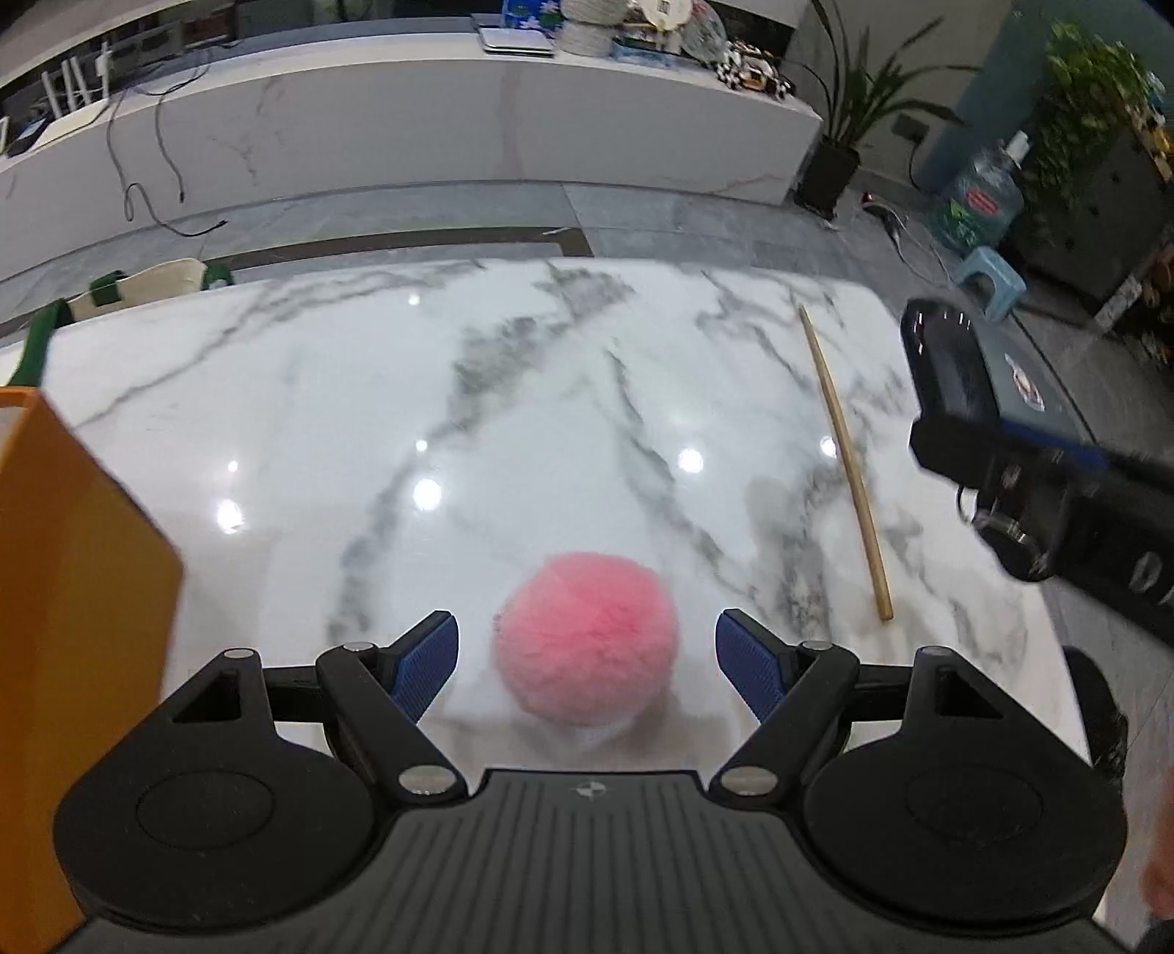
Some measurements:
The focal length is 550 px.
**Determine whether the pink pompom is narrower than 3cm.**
no

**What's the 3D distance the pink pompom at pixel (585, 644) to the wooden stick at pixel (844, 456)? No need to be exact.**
approximately 20cm

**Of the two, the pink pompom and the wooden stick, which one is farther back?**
the wooden stick

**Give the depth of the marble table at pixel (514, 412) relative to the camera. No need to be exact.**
approximately 26cm

